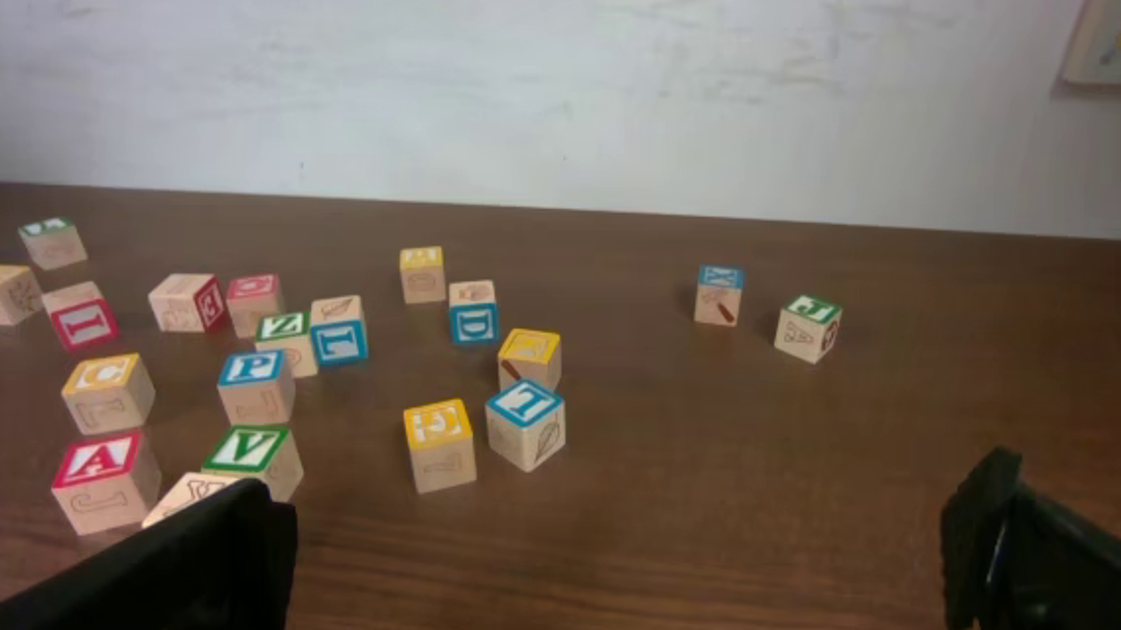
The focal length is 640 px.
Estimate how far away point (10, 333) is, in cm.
43.7
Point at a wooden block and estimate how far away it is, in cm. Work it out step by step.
Location: (527, 408)
Opposite edges: (491, 398), (560, 446)
Apparent span = √((560 - 491)² + (446 - 398)²) = 84 px
Real span ≈ 4.6 cm
Distance = focal length · real span / apparent span = 640 · 4.6 / 84 = 35.0 cm
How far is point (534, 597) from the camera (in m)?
0.27
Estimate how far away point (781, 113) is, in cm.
57.4
